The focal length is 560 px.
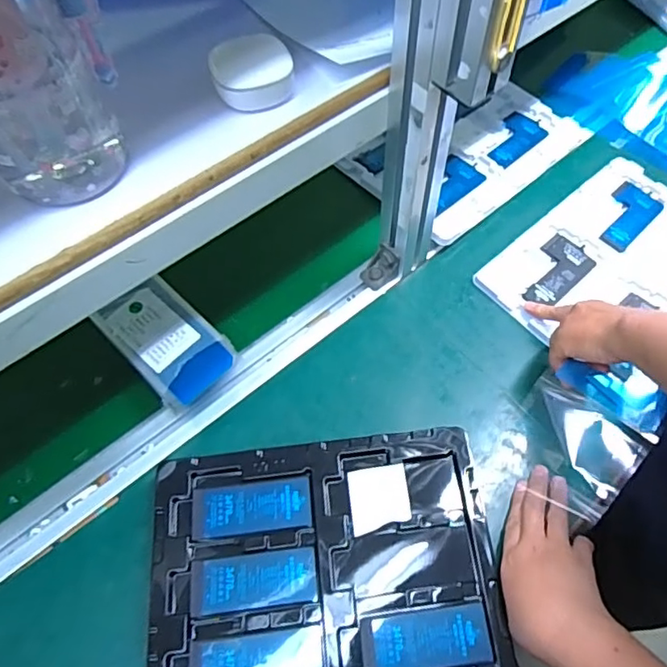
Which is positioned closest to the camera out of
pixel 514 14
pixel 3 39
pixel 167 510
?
pixel 3 39

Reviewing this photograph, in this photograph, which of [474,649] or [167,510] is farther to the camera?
[167,510]

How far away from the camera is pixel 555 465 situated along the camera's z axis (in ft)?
1.67

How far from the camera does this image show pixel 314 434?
540 millimetres

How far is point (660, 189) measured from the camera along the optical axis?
66.8 centimetres

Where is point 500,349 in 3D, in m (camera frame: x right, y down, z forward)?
(0.178, 0.018, 0.569)

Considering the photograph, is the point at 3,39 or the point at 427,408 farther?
the point at 427,408

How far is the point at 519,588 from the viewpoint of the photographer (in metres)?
0.41

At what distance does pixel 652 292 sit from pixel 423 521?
0.37m

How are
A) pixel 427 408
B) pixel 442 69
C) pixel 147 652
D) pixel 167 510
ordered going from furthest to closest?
1. pixel 427 408
2. pixel 167 510
3. pixel 147 652
4. pixel 442 69

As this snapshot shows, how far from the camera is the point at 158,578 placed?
0.46 metres

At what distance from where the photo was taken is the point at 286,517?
480 mm

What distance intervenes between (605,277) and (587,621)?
0.39 m

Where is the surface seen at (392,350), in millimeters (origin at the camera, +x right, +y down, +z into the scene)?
(66, 19, 583)

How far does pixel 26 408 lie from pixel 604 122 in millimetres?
773

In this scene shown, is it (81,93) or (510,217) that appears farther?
(510,217)

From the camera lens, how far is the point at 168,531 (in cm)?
48.0

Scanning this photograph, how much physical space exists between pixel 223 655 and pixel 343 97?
43.4 cm

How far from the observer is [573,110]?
0.74 meters

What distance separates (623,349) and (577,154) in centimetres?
38.9

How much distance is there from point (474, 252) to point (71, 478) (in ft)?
1.54

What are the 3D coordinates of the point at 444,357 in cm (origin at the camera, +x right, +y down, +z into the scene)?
(11.9, 2.6, 57.3)

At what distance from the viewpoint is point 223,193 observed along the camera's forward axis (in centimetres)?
41.6
